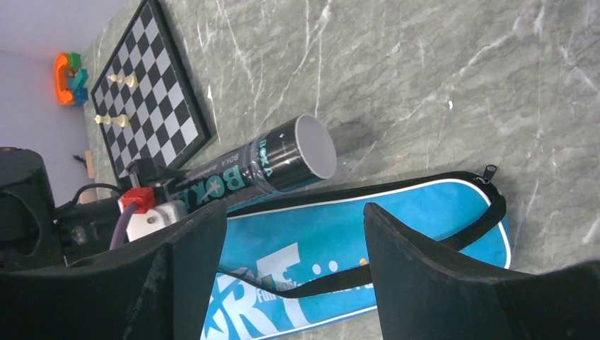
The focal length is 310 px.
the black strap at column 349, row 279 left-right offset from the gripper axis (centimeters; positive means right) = +5.2
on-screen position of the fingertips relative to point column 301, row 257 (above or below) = above
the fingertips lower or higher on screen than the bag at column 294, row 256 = higher
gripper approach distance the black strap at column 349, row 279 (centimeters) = 3.9
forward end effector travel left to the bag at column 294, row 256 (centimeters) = 8.0
